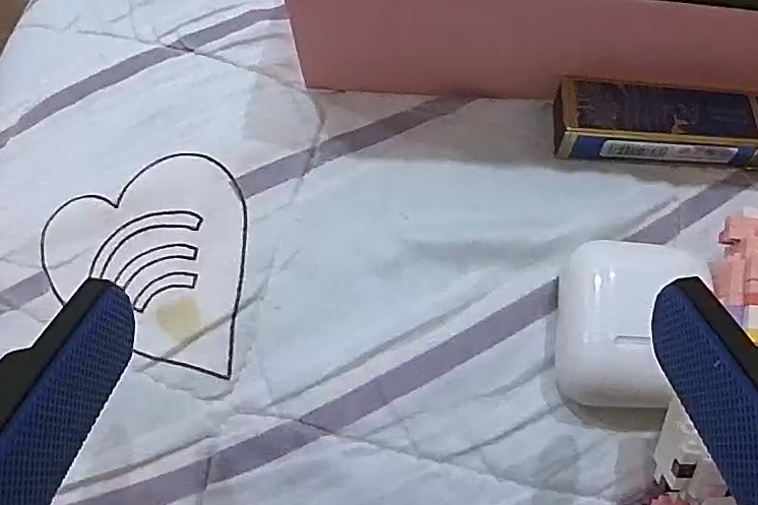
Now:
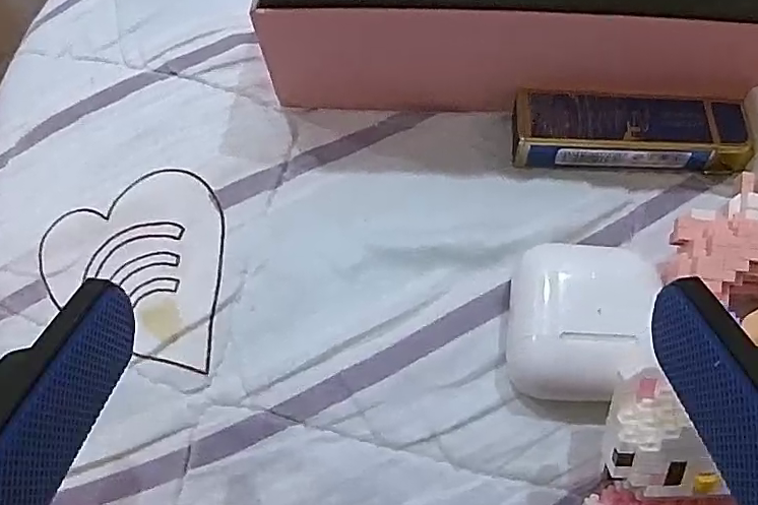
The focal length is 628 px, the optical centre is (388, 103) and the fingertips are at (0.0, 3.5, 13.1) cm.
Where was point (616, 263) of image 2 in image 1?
[667, 262]
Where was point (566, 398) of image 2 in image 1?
[619, 404]
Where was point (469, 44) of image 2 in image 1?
[518, 26]
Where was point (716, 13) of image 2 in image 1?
out of view
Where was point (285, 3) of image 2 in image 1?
out of view
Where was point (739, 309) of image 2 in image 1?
out of view
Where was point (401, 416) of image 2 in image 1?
[442, 425]
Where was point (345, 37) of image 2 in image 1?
[385, 14]
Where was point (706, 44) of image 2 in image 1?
[751, 35]
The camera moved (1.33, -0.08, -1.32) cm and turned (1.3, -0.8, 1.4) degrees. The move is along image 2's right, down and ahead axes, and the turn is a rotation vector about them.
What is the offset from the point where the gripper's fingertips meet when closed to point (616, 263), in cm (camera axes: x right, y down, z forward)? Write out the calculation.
Same point in image 1: (667, 262)
Lens distortion: too large to triangulate
Estimated depth ~ 15.4 cm
Right of the camera ~ 6.0 cm
Down from the camera ~ 4.2 cm
From the fingertips = (right, down, depth) - fingertips = (6.0, 4.2, 15.4) - (0.0, 3.5, 13.1) = (6.0, 0.7, 2.3) cm
Between the fingers? no
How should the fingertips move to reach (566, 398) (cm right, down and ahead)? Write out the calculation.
Same point in image 1: (619, 404)
Lens distortion: too large to triangulate
Estimated depth ~ 14.3 cm
Right of the camera ~ 4.5 cm
Down from the camera ~ 7.5 cm
From the fingertips = (right, down, depth) - fingertips = (4.5, 7.5, 14.3) - (0.0, 3.5, 13.1) = (4.5, 4.0, 1.2) cm
Between the fingers? no
